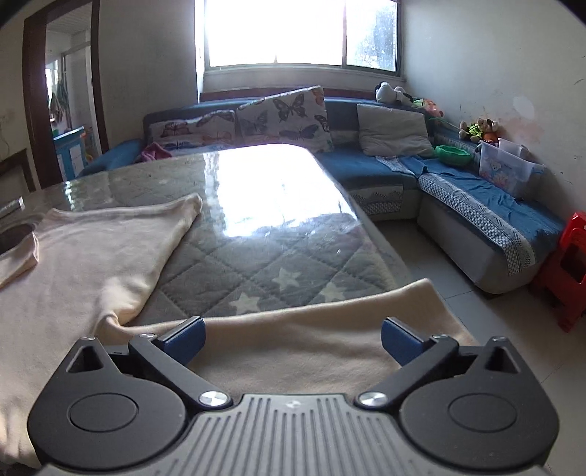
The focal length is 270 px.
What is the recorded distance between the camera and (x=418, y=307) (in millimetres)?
171

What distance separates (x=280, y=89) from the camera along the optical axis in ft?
6.603

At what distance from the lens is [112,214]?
310mm

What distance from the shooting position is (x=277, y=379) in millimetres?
142

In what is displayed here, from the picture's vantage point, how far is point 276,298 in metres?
0.202

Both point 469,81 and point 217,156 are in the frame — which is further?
point 469,81

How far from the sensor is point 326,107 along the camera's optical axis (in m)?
1.767

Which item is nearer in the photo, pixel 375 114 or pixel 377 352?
pixel 377 352

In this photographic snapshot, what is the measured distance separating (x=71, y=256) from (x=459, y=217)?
1.432 m

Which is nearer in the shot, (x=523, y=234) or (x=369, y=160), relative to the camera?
(x=523, y=234)

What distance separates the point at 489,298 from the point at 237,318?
135.2cm

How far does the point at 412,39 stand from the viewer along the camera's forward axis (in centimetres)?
197.2

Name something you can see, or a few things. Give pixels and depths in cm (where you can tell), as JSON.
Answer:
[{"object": "clear bin", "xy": [508, 171]}, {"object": "green bowl", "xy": [452, 154], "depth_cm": 153.4}, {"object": "red stool", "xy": [567, 270]}, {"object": "blue corner sofa", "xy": [458, 204], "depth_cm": 117.2}]

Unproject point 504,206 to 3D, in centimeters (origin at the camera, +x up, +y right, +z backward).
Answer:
(24.6, 110.5, -109.5)

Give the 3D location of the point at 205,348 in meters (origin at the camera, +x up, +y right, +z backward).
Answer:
(-0.058, -0.054, -0.156)

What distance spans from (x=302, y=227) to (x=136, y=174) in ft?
1.311

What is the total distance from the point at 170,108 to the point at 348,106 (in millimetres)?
1329

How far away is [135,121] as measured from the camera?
163.4cm
